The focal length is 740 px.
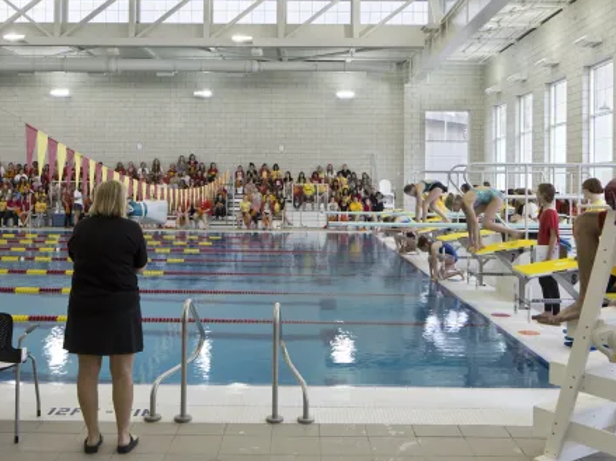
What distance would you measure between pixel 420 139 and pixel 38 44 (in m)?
11.7

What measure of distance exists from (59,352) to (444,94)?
1918 centimetres

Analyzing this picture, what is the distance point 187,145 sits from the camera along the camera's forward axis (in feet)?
75.7

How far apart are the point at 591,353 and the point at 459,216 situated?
7.92m

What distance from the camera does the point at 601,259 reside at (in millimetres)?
3062

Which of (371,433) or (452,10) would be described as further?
(452,10)

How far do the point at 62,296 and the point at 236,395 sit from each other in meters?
5.23

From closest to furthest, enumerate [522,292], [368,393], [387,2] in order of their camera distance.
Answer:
1. [368,393]
2. [522,292]
3. [387,2]

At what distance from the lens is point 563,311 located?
3.66m

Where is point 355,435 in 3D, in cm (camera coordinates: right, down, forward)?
(24, 102, 373)

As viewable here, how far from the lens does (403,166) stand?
23.2 m

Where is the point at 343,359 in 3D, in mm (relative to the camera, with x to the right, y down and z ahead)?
(279, 1026, 5922)

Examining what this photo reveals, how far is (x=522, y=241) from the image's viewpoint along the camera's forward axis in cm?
779

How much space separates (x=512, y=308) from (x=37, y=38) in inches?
548

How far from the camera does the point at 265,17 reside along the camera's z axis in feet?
62.8

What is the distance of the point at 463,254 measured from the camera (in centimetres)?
1312

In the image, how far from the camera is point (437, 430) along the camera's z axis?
3.79m

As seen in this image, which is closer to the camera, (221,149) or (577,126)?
(577,126)

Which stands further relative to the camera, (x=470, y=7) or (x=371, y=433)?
(x=470, y=7)

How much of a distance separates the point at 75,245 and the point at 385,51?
61.6ft

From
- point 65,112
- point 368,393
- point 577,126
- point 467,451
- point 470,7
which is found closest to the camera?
point 467,451

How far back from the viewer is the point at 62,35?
57.4ft

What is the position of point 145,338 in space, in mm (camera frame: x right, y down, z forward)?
(-1451, 960, 6611)
